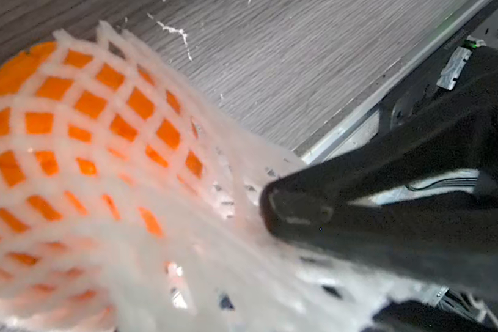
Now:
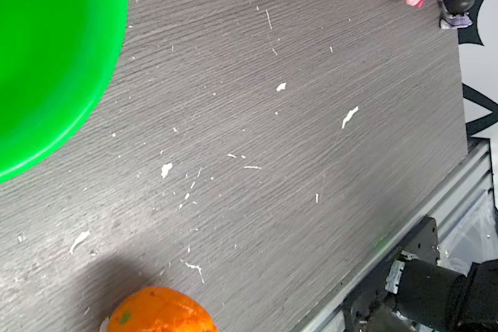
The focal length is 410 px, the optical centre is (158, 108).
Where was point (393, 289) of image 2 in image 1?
[448, 84]
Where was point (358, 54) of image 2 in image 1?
out of view
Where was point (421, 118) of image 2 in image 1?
out of view
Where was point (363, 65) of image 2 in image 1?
out of view
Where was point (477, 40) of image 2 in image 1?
out of view
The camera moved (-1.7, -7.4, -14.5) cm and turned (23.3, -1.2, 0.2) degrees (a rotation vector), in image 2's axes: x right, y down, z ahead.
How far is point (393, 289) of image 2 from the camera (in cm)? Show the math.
Match in image 1: (448, 84)
Lens distortion: small, but non-square pixels can throw off triangulation
Depth by eye ≈ 45.2 cm
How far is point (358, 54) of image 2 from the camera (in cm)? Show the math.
Match in image 1: out of view, so can't triangulate
Depth by eye ≈ 43.2 cm
